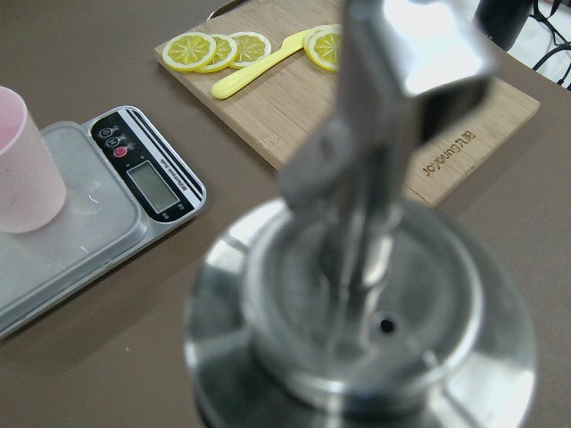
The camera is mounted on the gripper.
Find the real distance, not the image one, between the spot at x=269, y=254 and the spot at x=451, y=300.
My estimate is 56 mm.
In this picture, how far from the camera is the spot at x=34, y=96?
The camera is 432 mm from the spot at x=34, y=96.
depth of the spot at x=302, y=37
Depth: 444 mm.
What's the camera's distance to the spot at x=366, y=376?
108 mm from the camera.
For this image, determine the depth of the spot at x=539, y=228.
Roughly 350 mm from the viewpoint.
What's the length of the vector from the spot at x=34, y=96 to the spot at x=302, y=37?
The distance is about 290 mm.
How far away does the spot at x=202, y=275 sit from the point where this was shot?
I'd say 142 mm.
Please report the distance between the lens and the spot at x=451, y=300.
123 mm, roughly.
